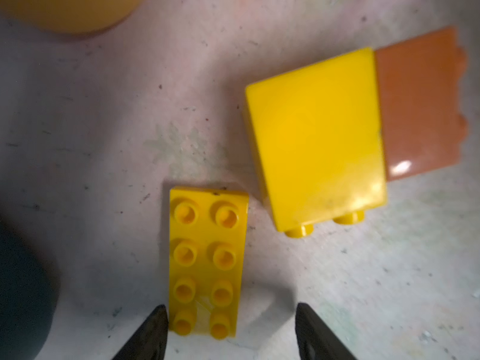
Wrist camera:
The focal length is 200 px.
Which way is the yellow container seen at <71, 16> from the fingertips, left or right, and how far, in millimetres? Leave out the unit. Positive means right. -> -49
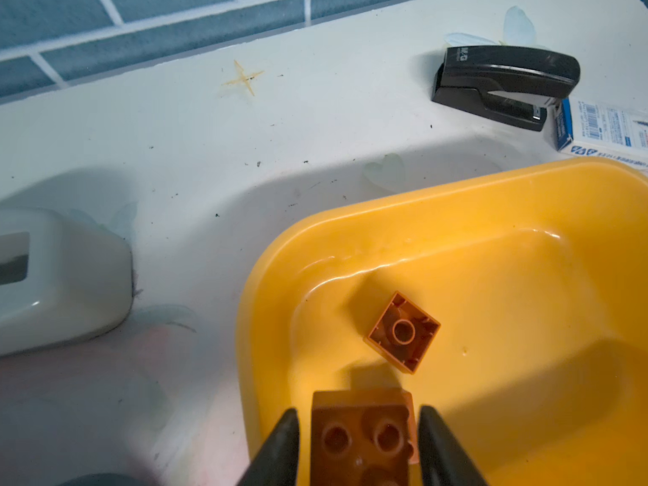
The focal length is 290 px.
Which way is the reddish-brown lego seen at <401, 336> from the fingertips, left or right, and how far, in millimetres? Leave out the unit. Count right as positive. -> 26
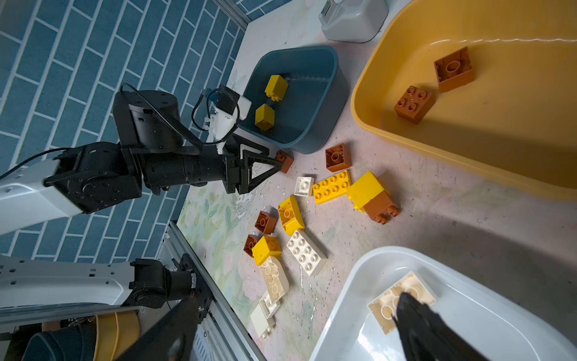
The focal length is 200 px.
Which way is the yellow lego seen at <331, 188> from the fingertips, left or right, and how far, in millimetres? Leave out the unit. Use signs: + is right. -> 63
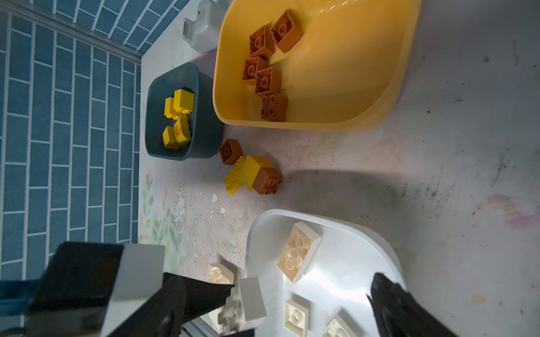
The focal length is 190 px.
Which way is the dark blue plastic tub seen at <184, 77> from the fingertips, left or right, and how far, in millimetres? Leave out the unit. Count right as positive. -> -184
